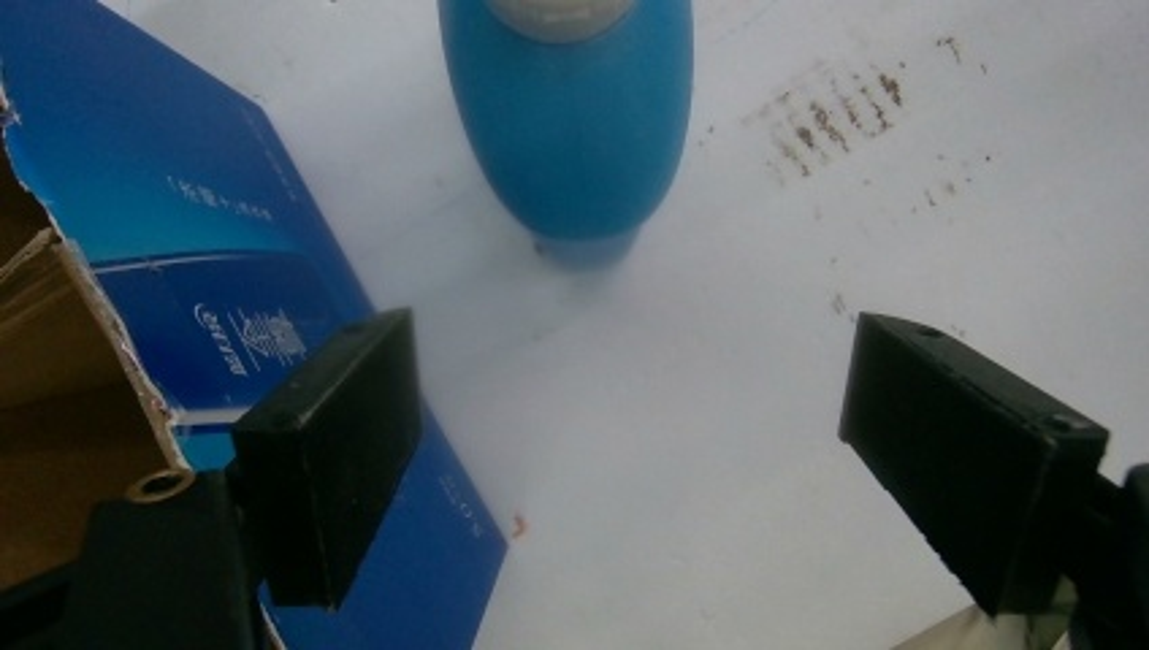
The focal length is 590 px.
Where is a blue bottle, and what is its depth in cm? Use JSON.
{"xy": [573, 69], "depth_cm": 10.5}
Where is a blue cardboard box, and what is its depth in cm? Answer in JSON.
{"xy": [169, 231], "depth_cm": 15.7}
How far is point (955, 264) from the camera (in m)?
0.277
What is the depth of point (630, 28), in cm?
10.4
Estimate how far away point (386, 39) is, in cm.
27.9
